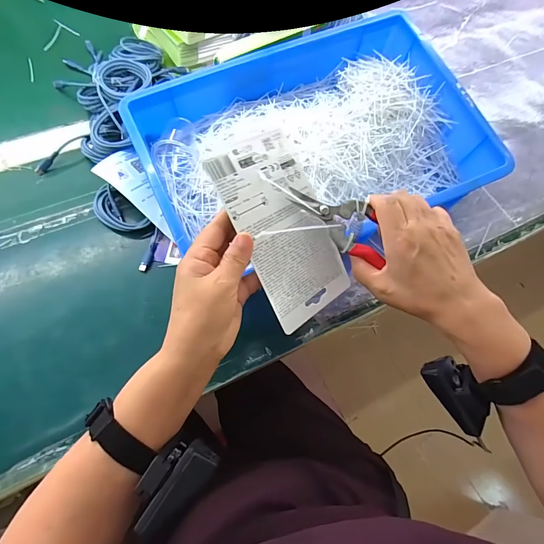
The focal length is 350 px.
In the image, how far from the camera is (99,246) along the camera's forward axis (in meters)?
0.453

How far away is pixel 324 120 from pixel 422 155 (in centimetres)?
15.6

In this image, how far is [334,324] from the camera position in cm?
43.2

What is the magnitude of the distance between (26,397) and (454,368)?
1.463ft

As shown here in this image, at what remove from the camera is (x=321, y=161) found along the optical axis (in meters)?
0.441

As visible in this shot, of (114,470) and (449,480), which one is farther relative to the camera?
(449,480)

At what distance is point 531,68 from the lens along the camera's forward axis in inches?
25.26

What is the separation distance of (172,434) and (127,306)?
183 millimetres

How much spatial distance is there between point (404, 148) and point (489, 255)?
0.187 m

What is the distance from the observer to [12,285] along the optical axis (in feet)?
1.384

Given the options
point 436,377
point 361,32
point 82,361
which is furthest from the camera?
point 361,32

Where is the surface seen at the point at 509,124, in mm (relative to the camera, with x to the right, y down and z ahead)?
(395, -247, 581)

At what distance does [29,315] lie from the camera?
0.412 meters

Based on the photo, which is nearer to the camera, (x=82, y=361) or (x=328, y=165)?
(x=82, y=361)

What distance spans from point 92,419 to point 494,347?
32.8 centimetres

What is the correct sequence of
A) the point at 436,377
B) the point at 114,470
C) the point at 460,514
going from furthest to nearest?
1. the point at 460,514
2. the point at 436,377
3. the point at 114,470

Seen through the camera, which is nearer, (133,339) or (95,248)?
(133,339)

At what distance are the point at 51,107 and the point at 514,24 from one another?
899 mm

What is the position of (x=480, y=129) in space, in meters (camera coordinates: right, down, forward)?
(0.277, -0.190, 0.464)

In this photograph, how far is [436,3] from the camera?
74.0 centimetres

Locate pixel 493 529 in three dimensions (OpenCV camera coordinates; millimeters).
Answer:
(623, 726, 989)

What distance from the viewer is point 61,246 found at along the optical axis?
0.450 m

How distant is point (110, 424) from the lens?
10.59 inches
